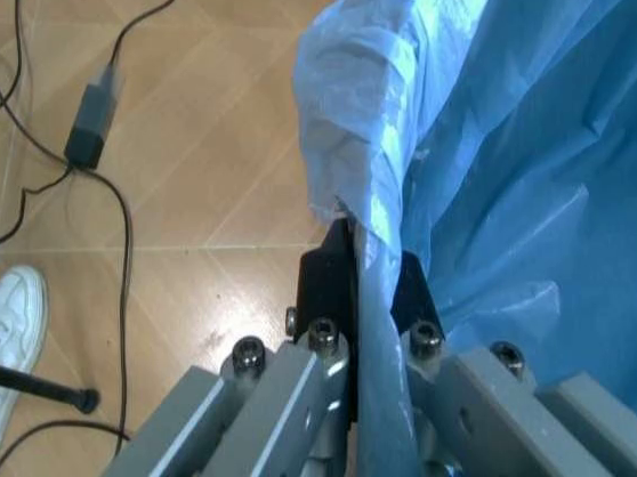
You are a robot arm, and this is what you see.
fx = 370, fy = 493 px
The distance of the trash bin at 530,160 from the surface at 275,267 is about 0.576 metres.
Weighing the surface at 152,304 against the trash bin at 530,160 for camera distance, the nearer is the trash bin at 530,160.
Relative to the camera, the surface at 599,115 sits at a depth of 0.186 metres.
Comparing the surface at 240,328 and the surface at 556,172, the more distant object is the surface at 240,328.
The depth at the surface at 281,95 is 0.824 metres.
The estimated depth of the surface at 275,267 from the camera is 0.738 metres.
